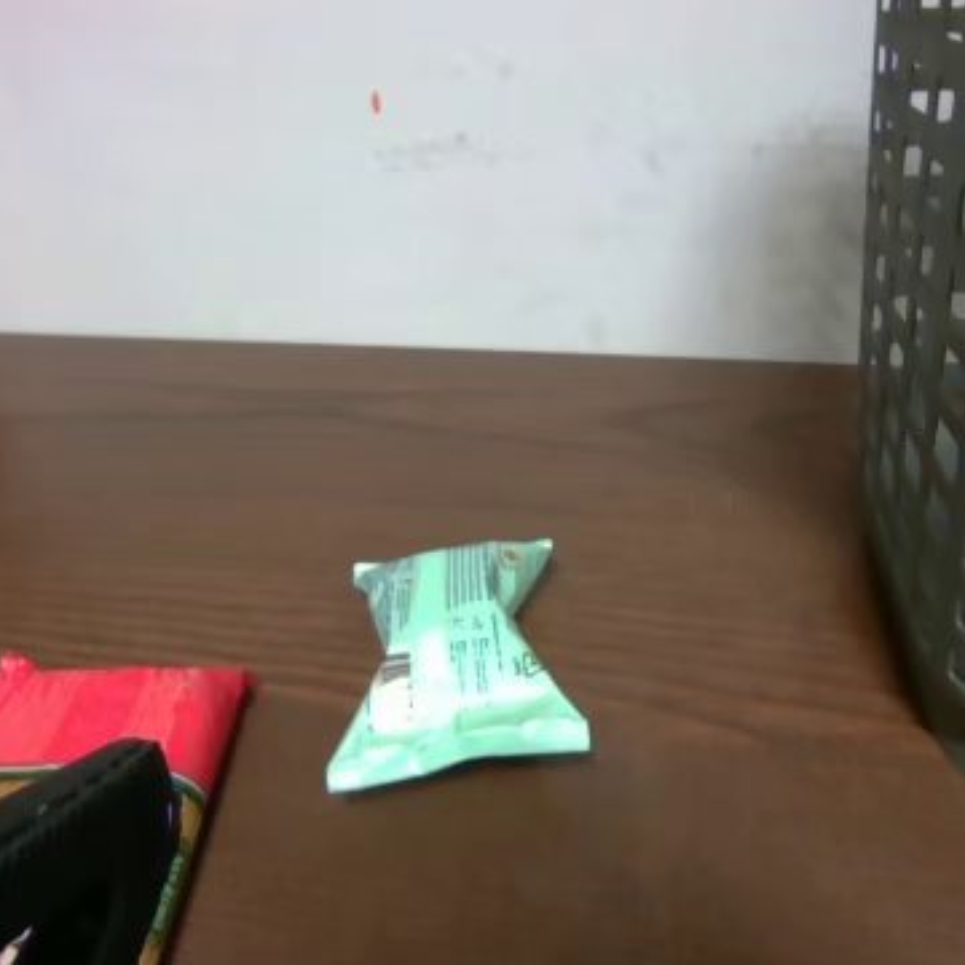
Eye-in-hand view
Q: When shrinking the frame from the left edge only, which survives the crop longest, the red packet near column 46, row 714 or the mint-green packet near column 462, row 700?
A: the mint-green packet
Q: With left and right reversed by mistake, which of the mint-green packet near column 462, row 700 or the red packet near column 46, row 714 would be picked as 'the one on the right'?
A: the red packet
